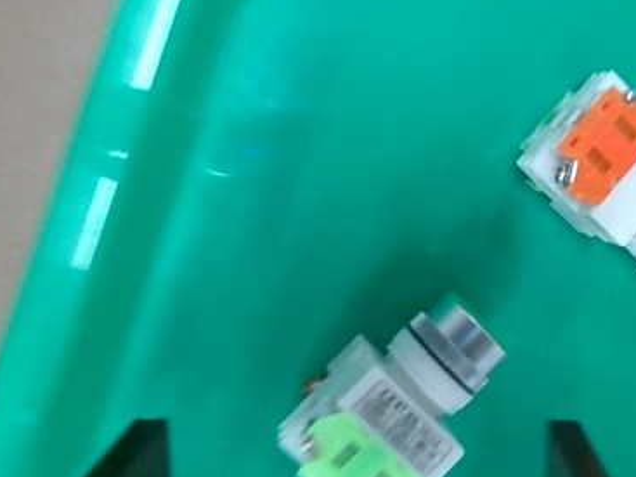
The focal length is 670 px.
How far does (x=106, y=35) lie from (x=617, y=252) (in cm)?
17.2

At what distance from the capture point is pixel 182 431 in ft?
0.69

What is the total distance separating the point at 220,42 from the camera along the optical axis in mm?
195

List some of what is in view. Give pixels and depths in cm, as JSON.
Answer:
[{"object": "green-block switch", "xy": [382, 427], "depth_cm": 19.0}]

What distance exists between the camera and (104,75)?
0.17 meters

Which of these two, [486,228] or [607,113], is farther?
[486,228]

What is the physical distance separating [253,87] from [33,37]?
61mm

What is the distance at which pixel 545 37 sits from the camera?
0.645 ft

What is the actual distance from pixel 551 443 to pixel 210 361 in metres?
0.10

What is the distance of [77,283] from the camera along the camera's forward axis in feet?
0.59

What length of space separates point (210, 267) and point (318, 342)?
4.0 centimetres

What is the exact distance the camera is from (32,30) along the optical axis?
0.624ft

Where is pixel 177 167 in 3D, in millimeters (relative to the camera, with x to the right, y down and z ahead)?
(-40, -21, 199)

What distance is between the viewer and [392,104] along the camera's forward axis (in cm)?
20.1

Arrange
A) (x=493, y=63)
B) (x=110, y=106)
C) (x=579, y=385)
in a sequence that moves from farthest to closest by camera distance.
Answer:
(x=579, y=385)
(x=493, y=63)
(x=110, y=106)

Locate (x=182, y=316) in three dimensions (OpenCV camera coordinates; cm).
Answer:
(-3.9, 2.3, 20.6)

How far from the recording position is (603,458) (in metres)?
0.23
